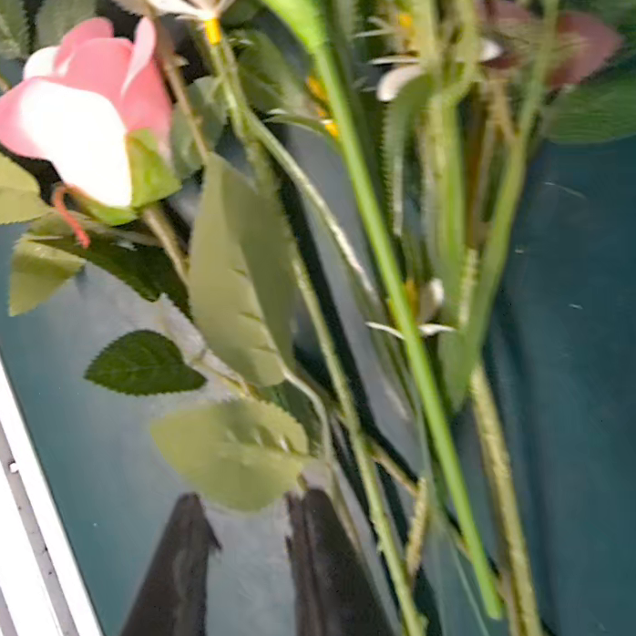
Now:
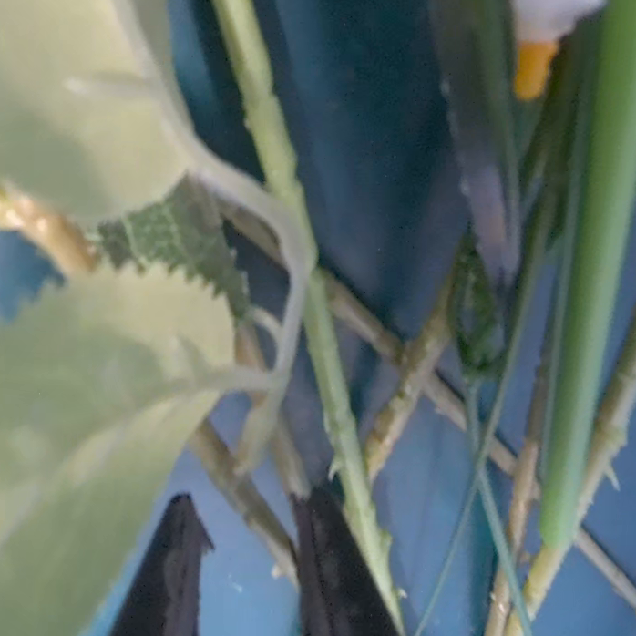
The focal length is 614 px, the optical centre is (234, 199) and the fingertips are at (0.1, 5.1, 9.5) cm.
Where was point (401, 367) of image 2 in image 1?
[414, 499]
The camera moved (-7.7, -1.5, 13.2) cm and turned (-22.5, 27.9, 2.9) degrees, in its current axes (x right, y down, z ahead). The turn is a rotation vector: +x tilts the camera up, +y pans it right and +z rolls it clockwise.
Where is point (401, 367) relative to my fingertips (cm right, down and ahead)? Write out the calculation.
Match in image 1: (414, 499)
Lens distortion: small
With the camera's turn undone = (414, 499) rotated by (22.5, -27.9, -2.9) degrees = (110, 229)
Parallax in x = 110 - 401 = -291 px
Pixels from centre = 110 - 234 = -124 px
Depth = (focal length × move right - pixels from centre × move ahead) / parallax = (614 × (-7.7) - (-124) × 13.2) / (-291) = (-4727.8 - (-1636.8)) / (-291) = -3091 / (-291) = 10.6 cm
Right of the camera ≈ 2.9 cm
Down from the camera ≈ 2.7 cm
From the fingertips = (right, down, depth) - fingertips = (2.9, 2.7, 10.6) - (0.1, 5.1, 9.5) = (2.8, -2.4, 1.1) cm
Between the fingers? no
